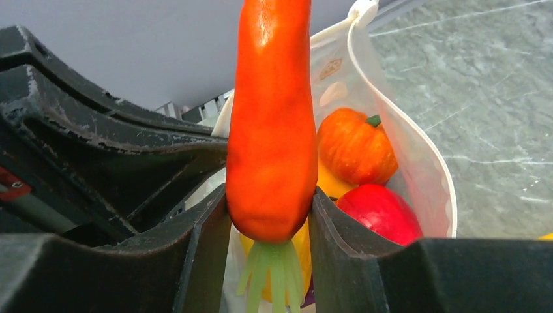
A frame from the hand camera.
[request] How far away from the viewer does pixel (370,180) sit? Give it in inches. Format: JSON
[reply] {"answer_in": 10}
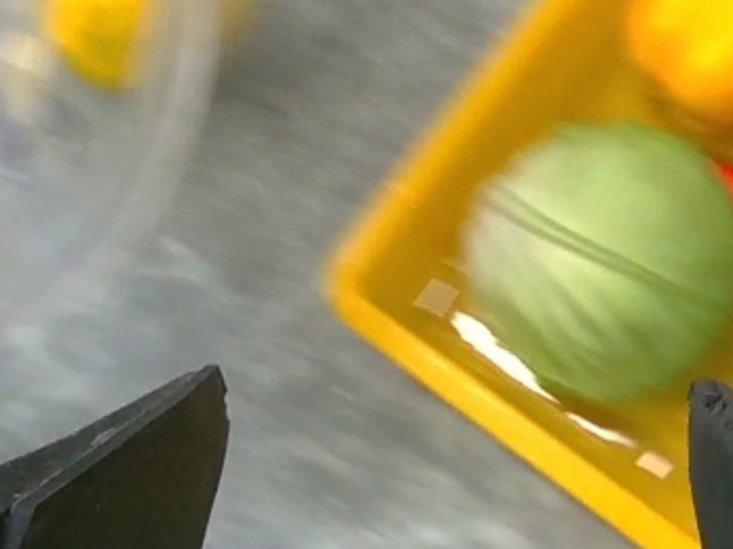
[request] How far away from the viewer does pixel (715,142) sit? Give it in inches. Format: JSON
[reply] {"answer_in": 14}
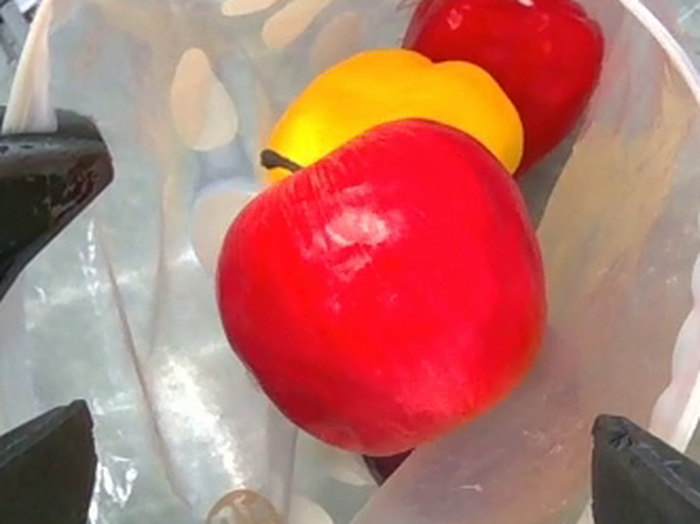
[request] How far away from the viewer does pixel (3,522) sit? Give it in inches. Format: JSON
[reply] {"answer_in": 4}
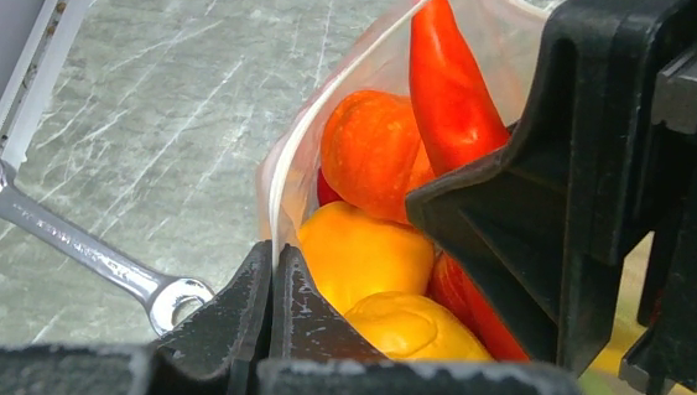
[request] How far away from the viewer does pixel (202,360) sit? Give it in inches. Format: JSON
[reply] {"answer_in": 3}
